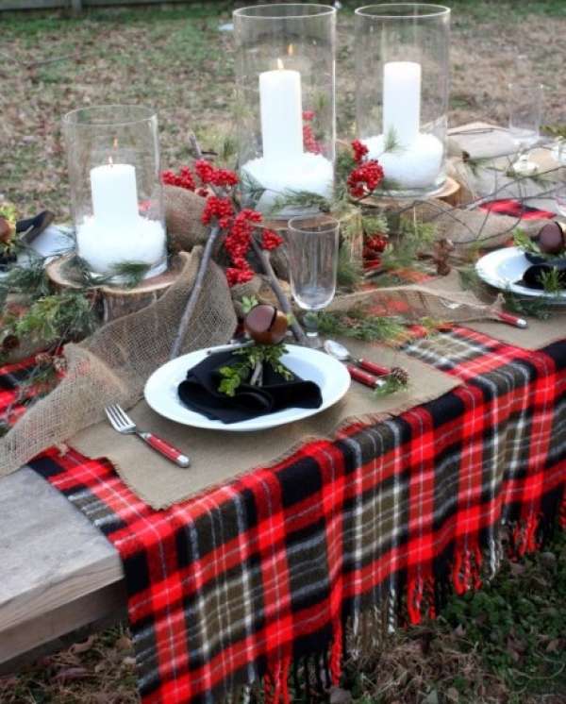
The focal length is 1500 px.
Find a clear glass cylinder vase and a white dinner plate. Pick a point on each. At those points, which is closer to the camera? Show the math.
Clear glass cylinder vase: pixel (404, 92), depth ≈ 246.0 cm
White dinner plate: pixel (291, 360), depth ≈ 199.4 cm
Compare the depths: 199.4 < 246.0
Answer: white dinner plate
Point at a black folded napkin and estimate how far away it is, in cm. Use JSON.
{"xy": [246, 393], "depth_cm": 189.6}
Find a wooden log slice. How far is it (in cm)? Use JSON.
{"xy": [117, 293], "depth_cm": 212.0}
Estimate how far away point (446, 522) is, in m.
2.103
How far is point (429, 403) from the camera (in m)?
1.991
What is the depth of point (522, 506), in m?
2.215
